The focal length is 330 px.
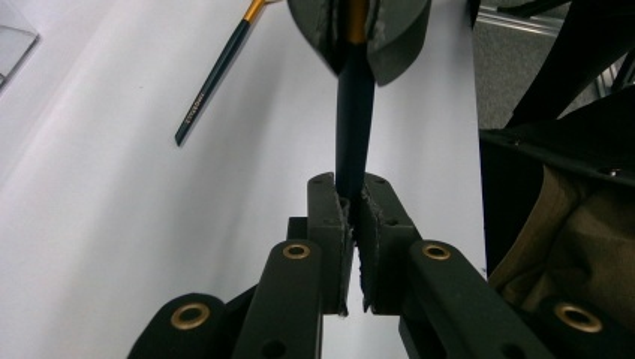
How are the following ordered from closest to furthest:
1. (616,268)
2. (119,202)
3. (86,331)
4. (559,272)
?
(86,331) → (119,202) → (616,268) → (559,272)

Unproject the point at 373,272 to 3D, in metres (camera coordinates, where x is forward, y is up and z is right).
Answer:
(0.080, -0.023, 0.014)

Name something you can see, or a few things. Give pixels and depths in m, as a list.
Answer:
- paint brush (352, 126): 0.082 m

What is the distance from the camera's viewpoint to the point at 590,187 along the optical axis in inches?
11.86

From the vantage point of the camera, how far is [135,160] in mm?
196

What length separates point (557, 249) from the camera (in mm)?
276

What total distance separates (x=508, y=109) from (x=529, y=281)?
3.074 ft

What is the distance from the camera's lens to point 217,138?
206 millimetres

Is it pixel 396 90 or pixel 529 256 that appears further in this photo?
pixel 529 256

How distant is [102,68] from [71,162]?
0.235 ft

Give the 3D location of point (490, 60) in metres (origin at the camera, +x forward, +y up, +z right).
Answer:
(1.139, 0.419, 0.617)

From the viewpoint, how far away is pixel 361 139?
8.5cm

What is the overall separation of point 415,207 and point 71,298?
19.5 centimetres

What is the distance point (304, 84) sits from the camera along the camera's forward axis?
0.23 meters

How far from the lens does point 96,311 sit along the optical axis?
0.16 metres

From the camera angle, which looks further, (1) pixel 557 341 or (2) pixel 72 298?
(2) pixel 72 298

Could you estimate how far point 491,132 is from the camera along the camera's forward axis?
1.370 ft

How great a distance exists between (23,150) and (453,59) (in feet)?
0.98
